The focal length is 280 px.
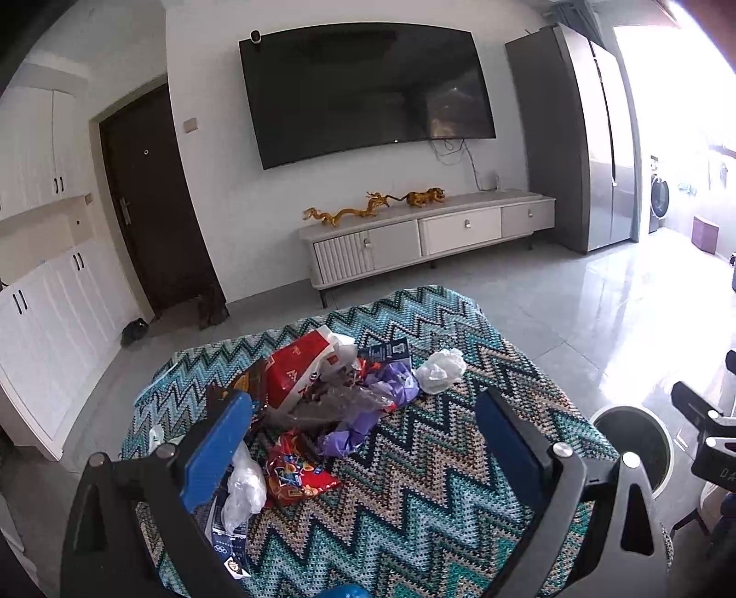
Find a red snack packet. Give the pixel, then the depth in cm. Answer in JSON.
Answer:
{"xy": [294, 474], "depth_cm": 20.2}

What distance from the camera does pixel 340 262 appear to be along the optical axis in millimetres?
1476

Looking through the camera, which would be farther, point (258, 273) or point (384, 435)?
point (258, 273)

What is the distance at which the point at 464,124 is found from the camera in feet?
4.903

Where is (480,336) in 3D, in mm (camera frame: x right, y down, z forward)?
(165, 37, 374)

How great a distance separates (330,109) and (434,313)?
56.67 inches

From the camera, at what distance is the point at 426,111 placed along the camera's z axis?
4.620ft

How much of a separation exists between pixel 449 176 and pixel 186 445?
6.477 feet

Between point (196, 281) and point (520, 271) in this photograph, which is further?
point (196, 281)

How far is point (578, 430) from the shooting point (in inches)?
8.12

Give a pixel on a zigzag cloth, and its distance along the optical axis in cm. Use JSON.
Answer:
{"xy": [414, 520], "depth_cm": 18.6}

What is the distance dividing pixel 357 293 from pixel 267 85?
1.346 meters

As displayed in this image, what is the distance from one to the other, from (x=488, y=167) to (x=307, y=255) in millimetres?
1431

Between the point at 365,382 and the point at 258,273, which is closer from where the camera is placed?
the point at 365,382

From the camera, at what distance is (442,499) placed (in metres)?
0.197

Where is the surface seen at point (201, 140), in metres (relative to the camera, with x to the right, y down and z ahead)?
(-0.951, -0.995, 1.229)

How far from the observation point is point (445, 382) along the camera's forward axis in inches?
11.89

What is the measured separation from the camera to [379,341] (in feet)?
1.373

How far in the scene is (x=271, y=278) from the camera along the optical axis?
1704mm
